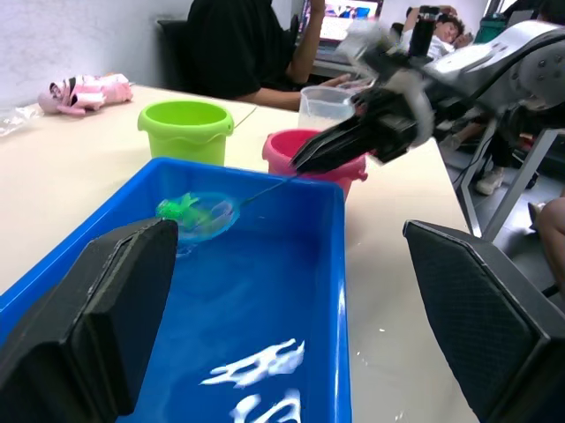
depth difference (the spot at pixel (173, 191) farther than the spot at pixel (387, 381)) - 117 mm.
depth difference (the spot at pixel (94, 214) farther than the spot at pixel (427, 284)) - 177 mm.
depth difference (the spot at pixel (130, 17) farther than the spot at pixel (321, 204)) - 527 mm.
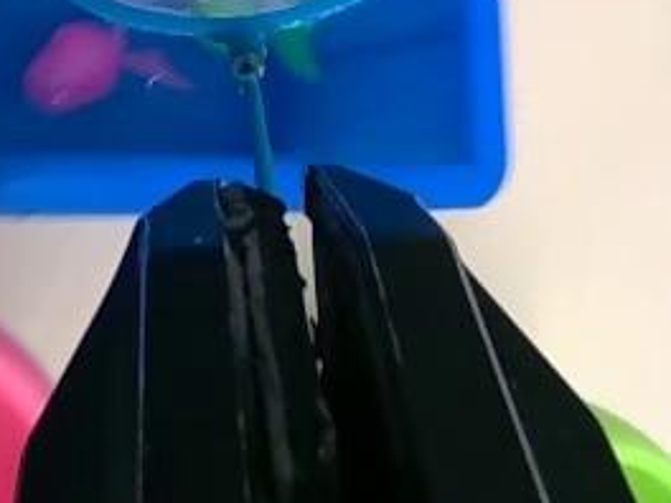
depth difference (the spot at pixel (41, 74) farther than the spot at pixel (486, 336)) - 137 mm.
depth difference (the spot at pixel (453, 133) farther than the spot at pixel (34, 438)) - 159 mm.
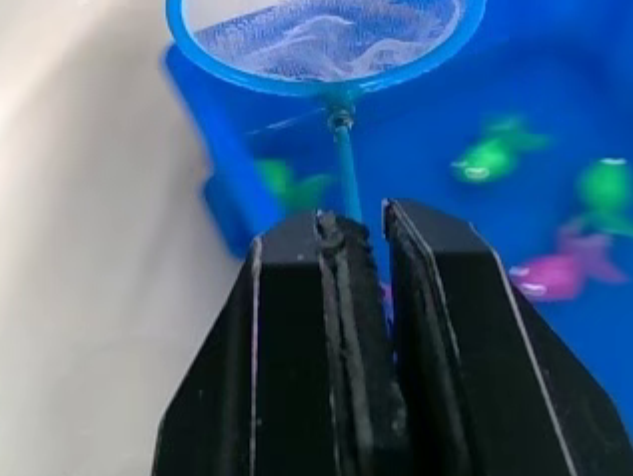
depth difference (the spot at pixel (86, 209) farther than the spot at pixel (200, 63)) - 152 mm.
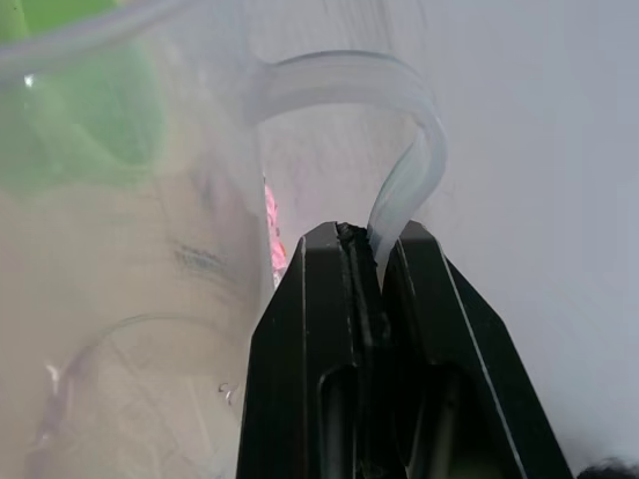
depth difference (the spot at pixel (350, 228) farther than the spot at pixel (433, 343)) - 21 mm.
